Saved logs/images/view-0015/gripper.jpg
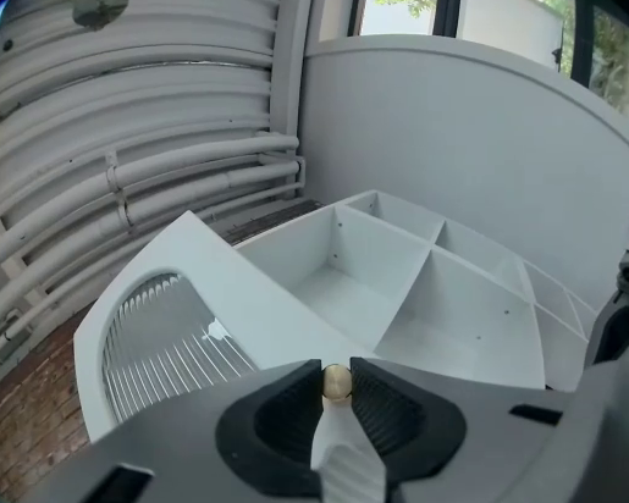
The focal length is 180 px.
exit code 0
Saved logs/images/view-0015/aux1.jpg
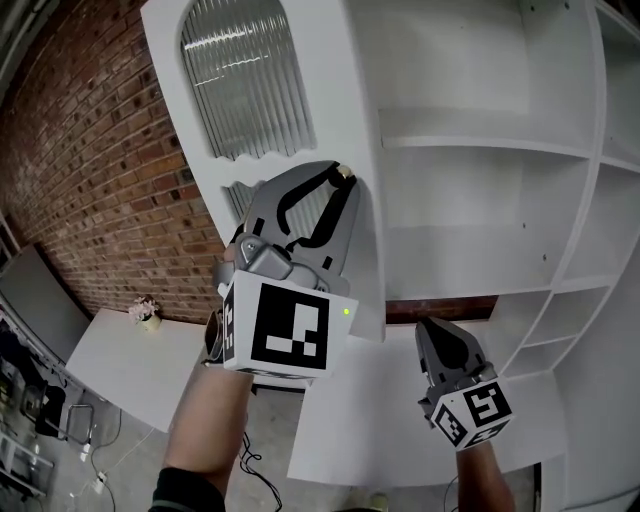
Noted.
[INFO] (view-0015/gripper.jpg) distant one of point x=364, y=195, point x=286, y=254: point x=364, y=195
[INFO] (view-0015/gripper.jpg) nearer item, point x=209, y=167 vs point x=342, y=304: point x=342, y=304
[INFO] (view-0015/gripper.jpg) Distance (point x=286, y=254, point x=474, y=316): 22 in
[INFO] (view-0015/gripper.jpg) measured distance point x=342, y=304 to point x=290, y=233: 11 in
